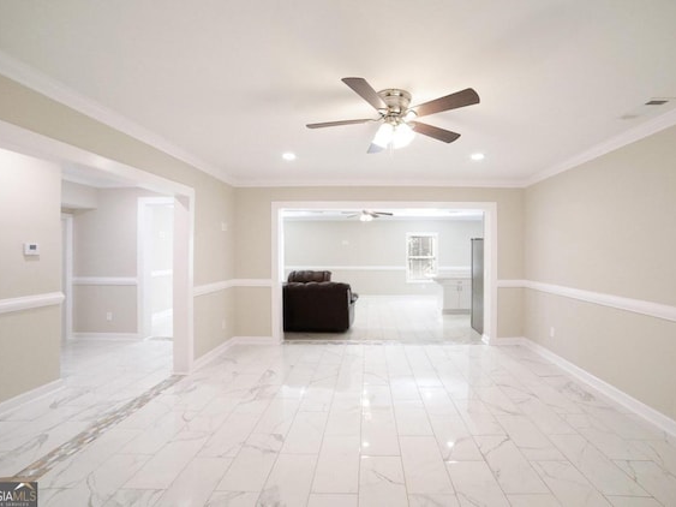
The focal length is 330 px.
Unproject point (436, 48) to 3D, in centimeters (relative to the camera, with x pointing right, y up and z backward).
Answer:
(53, 109, -172)

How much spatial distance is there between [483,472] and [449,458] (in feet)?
0.73

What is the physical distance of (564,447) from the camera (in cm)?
230

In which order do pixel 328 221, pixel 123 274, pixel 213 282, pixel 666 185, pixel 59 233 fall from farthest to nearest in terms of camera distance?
pixel 328 221, pixel 123 274, pixel 213 282, pixel 59 233, pixel 666 185

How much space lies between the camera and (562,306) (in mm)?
3918

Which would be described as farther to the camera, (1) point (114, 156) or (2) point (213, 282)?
(2) point (213, 282)

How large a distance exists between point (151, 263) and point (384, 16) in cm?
592

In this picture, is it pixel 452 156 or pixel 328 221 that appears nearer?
pixel 452 156

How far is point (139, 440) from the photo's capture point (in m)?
2.49

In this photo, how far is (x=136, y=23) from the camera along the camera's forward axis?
5.19 feet

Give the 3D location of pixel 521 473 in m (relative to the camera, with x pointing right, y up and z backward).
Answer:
(1.17, -1.40, -2.04)

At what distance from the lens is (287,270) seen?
9.92m

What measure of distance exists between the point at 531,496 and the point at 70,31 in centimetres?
348

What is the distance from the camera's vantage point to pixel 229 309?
4.96 metres

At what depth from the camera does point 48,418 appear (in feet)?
9.22

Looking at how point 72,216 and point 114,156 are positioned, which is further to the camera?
point 72,216

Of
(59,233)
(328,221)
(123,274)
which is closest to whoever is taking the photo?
(59,233)

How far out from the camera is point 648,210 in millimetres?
2681

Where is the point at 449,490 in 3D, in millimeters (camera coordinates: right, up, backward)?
(660, -1397, -1903)

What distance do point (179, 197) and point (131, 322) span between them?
2.68m

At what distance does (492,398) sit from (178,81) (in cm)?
367

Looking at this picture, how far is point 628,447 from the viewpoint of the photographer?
7.54 feet

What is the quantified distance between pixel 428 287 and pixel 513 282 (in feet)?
16.3
